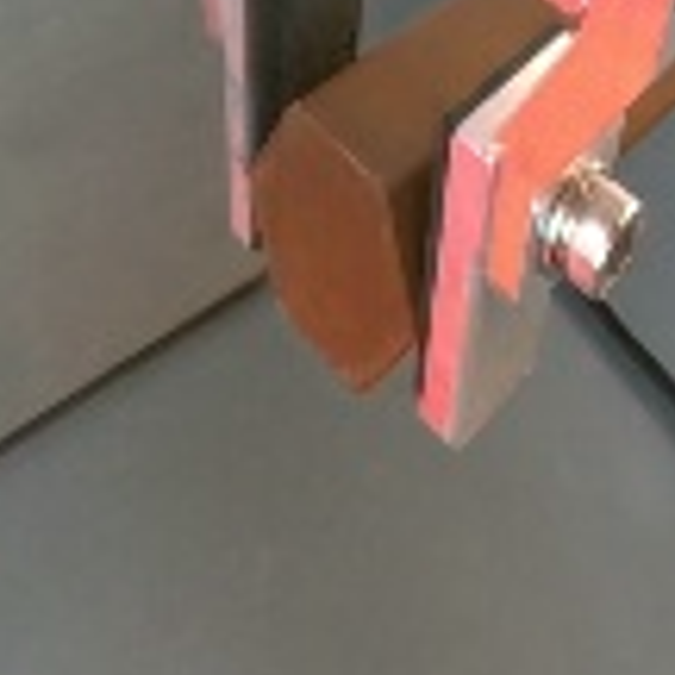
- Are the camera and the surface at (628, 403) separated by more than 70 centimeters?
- No.
